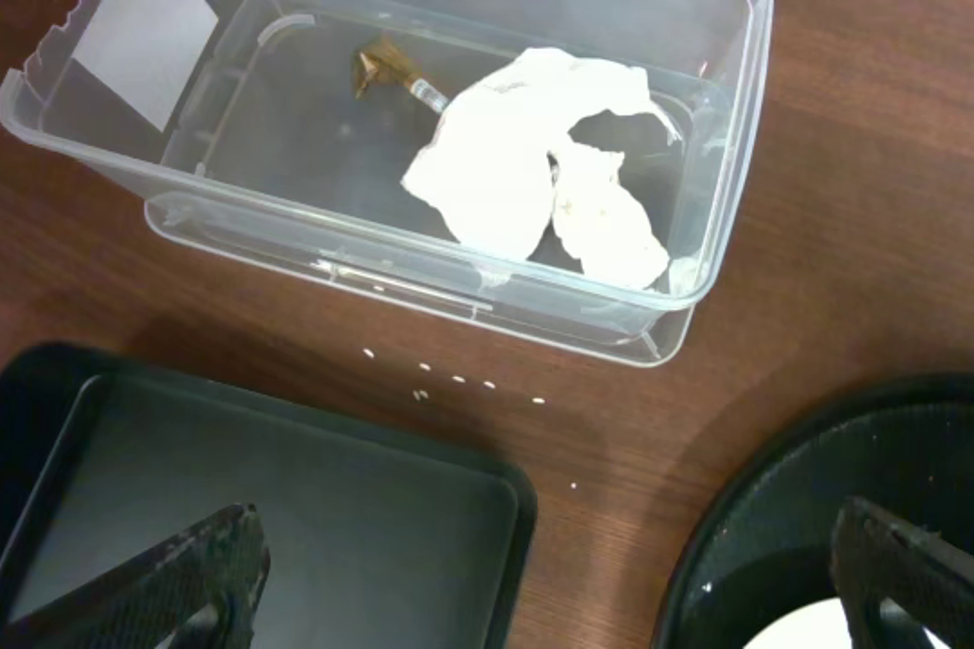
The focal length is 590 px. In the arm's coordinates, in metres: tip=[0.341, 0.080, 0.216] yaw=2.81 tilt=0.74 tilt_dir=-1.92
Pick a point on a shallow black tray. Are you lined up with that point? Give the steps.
Shallow black tray: at (363, 523)
Going straight down, the gripper lands at: (543, 506)
Gap right in the picture ≈ -0.096 m
Gap up in the picture ≈ -0.010 m
Picture right, in the arm's axes = (cos(yaw), sin(yaw)) = (cos(2.81), sin(2.81)) = (-0.946, 0.326)
Picture up, in the arm's axes = (-sin(yaw), cos(yaw)) = (-0.326, -0.946)
Move = gap right · picture right + gap up · picture up = -0.096 · (-0.946, 0.326) + (-0.010) · (-0.326, -0.946) = (0.094, -0.022) m
Goal = tip + move = (0.341, 0.080) + (0.094, -0.022) = (0.435, 0.058) m
Distance to move = √(0.094² + (-0.022)²) = 0.097 m
Lined up (within 0.02 m)? 0.097 ≥ 0.02, so no
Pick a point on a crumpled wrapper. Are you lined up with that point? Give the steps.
Crumpled wrapper: at (534, 163)
Going straight down, the gripper lands at: (543, 506)
Gap right in the picture ≈ -0.007 m
Gap up in the picture ≈ 0.181 m
Picture right, in the arm's axes = (cos(yaw), sin(yaw)) = (cos(2.81), sin(2.81)) = (-0.946, 0.326)
Picture up, in the arm's axes = (-sin(yaw), cos(yaw)) = (-0.326, -0.946)
Move = gap right · picture right + gap up · picture up = -0.007 · (-0.946, 0.326) + 0.181 · (-0.326, -0.946) = (-0.052, -0.174) m
Goal = tip + move = (0.341, 0.080) + (-0.052, -0.174) = (0.289, -0.094) m
Distance to move = √((-0.052)² + (-0.174)²) = 0.182 m
Lined up (within 0.02 m)? 0.182 ≥ 0.02, so no
